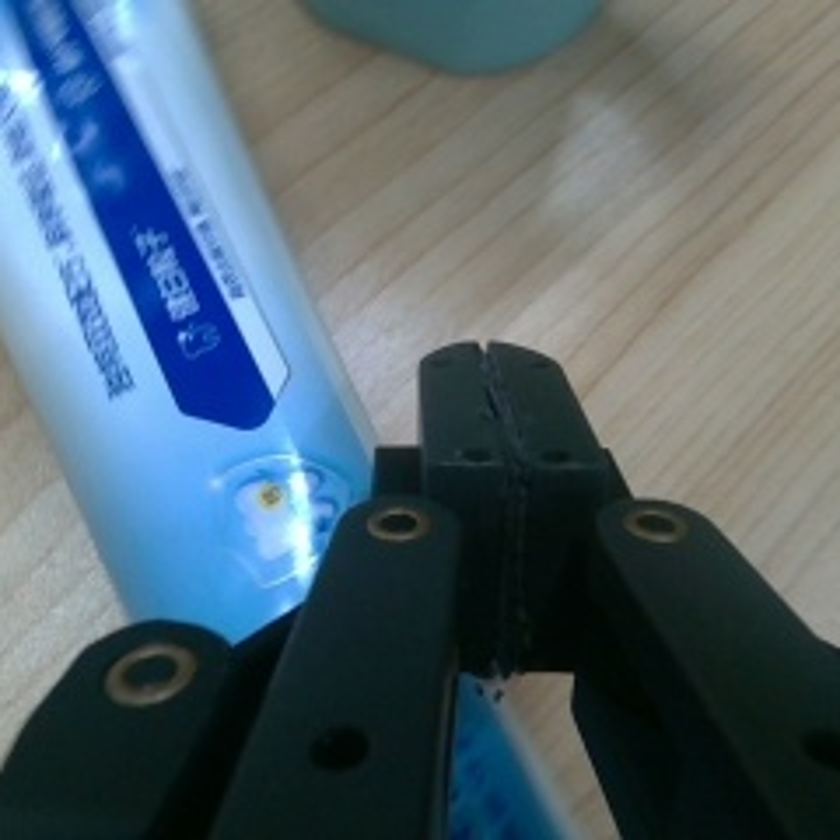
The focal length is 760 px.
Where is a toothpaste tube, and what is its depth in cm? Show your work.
Location: (54, 96)
Edges: (4, 336), (269, 210)
Apparent span = sqrt((269 - 4)^2 + (336 - 210)^2) = 293 px
True span: about 4.1 cm
Depth = focal length * true span / apparent span = 760 * 4.1 / 293 = 10.6 cm
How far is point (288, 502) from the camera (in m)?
0.09
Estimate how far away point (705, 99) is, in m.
0.16
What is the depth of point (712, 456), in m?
0.14
